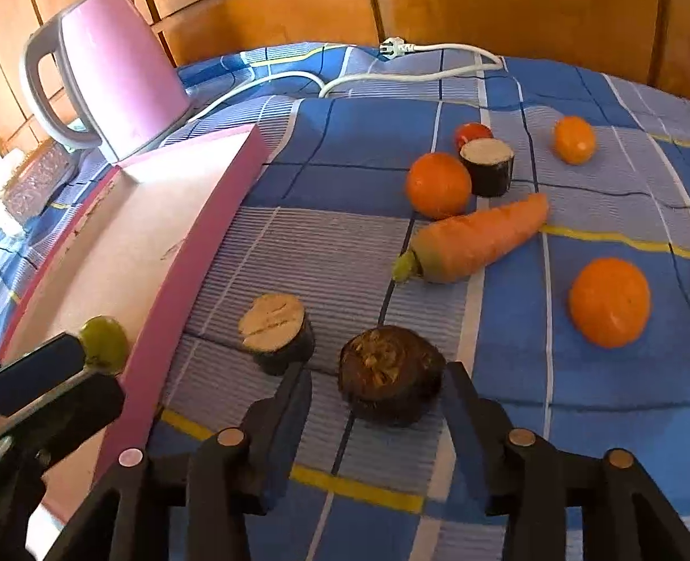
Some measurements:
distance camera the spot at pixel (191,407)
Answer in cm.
14.9 centimeters
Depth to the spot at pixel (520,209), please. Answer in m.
0.165 meters
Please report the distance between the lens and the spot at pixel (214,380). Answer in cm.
15.6 centimeters
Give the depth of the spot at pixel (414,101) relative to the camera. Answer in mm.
275 millimeters
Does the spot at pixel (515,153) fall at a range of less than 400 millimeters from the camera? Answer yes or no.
Yes
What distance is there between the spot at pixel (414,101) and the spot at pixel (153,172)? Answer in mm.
258 millimeters
